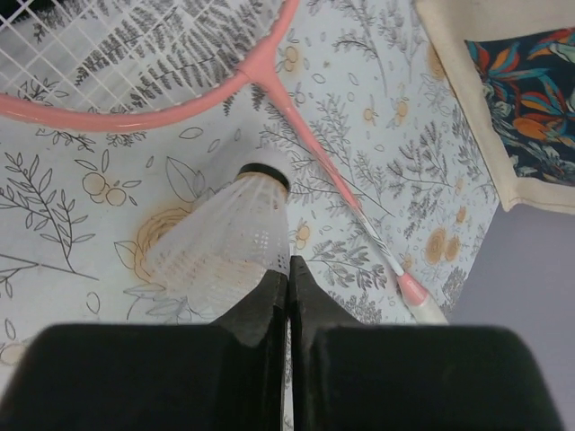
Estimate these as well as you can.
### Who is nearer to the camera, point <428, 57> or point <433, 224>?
Point <428, 57>.

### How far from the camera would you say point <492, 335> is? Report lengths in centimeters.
3.3cm.

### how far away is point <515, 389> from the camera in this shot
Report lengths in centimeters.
3.0cm.

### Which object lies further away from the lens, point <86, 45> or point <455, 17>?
Point <455, 17>.

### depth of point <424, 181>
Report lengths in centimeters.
32.1cm.

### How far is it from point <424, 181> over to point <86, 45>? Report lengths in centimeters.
27.6cm.

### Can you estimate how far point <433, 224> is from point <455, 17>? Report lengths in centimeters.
18.0cm.

